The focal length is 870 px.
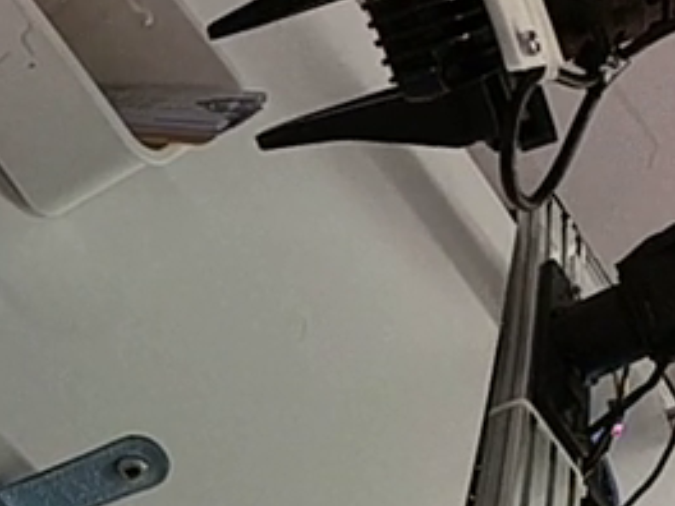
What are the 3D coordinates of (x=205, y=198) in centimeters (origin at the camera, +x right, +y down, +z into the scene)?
(-6.3, -2.7, 41.8)

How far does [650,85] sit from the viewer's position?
755mm

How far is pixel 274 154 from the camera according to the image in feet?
1.613

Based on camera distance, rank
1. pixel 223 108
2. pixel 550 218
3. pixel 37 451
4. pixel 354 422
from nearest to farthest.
pixel 37 451
pixel 223 108
pixel 354 422
pixel 550 218

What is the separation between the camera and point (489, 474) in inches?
20.40

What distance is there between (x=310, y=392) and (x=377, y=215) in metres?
0.178

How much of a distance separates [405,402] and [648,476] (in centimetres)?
38.7

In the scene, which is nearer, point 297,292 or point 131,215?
point 131,215

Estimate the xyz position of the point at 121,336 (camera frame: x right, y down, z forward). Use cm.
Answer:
(-8.3, 3.2, 32.8)

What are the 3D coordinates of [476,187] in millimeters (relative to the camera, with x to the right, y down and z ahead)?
(121, -57, 749)

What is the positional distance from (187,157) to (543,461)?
32.2cm

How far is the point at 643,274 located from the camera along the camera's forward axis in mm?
622

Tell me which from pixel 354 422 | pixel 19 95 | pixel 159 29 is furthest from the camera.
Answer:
pixel 354 422

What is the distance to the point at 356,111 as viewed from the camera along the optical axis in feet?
1.024

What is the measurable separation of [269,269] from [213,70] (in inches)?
4.45

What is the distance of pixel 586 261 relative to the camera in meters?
0.847

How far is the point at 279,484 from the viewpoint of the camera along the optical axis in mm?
363

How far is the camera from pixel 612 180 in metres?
0.808

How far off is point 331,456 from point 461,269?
0.266 metres

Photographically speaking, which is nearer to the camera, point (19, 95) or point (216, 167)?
point (19, 95)

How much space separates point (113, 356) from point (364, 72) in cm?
39.7

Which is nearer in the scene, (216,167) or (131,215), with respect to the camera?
(131,215)

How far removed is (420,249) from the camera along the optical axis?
0.591 meters
